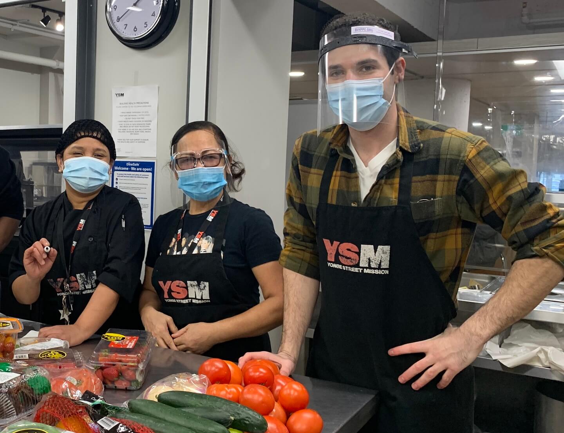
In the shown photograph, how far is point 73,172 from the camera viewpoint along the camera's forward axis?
79.8 inches

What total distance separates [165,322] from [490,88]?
9.88ft

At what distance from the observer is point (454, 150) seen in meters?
1.45

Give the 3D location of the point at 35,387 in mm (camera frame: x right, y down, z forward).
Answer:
(-521, 361, 1170)

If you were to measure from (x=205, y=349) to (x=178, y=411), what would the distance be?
2.62 feet

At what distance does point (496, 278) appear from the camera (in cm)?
333

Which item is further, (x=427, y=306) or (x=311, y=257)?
(x=311, y=257)

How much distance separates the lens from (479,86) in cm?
392

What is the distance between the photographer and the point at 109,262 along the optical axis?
1999mm

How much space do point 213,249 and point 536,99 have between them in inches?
110

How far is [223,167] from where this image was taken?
2029mm

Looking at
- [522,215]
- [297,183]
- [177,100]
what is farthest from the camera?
[177,100]

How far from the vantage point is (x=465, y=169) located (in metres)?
1.44

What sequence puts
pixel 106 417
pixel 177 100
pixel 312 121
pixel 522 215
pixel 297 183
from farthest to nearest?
pixel 312 121, pixel 177 100, pixel 297 183, pixel 522 215, pixel 106 417

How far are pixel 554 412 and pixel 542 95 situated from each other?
2120 millimetres

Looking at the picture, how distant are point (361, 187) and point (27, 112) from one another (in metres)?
2.69

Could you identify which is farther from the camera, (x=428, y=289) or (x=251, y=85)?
(x=251, y=85)

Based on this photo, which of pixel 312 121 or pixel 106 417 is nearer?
pixel 106 417

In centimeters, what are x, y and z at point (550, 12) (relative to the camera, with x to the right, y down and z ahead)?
(180, -137, 372)

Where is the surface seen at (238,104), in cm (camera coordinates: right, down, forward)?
(-20, -51, 254)

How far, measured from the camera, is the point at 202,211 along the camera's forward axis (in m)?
2.08

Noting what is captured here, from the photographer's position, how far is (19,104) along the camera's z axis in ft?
11.7

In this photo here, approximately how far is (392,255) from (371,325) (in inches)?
7.9
